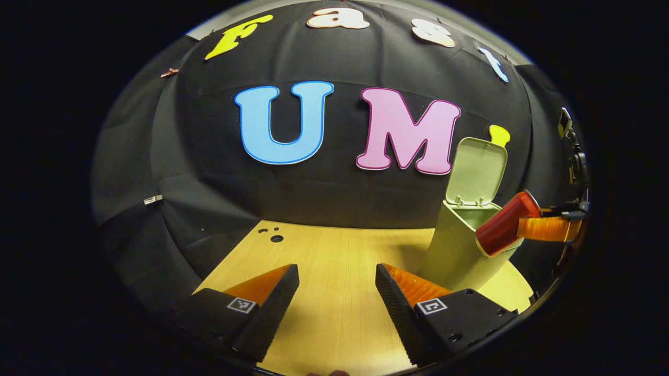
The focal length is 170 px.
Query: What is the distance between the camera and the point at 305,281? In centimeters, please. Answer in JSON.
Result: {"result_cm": 41.5}
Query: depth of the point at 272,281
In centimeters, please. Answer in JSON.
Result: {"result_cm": 10.5}
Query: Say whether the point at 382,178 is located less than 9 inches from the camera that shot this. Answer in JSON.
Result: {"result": false}
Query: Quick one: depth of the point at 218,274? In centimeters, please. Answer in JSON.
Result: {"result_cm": 36.4}
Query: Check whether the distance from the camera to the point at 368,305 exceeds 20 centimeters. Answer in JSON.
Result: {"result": true}
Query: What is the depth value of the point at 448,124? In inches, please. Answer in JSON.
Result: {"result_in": 17.4}
